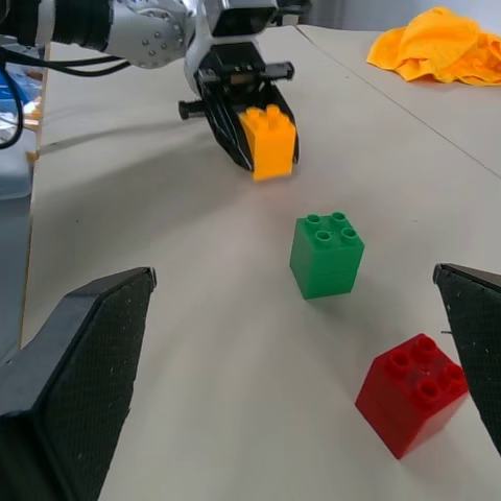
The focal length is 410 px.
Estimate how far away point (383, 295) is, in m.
0.25
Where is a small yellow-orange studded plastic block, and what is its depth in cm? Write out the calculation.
Location: (268, 129)
Endpoints: (265, 111), (279, 176)
Span in the image = √((279 − 265)² + (176 − 111)²) = 66 px
Real span ≈ 5.1 cm
Distance = focal length × real span / span in the image = 410 × 5.1 / 66 = 31.7 cm
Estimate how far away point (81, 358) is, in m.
0.07
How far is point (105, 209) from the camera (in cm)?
29.1
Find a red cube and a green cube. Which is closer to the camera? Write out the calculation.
Red cube: at (414, 388), depth ≈ 16.0 cm
Green cube: at (327, 253), depth ≈ 22.4 cm
Depths: 16.0 < 22.4
Closer to the camera: red cube
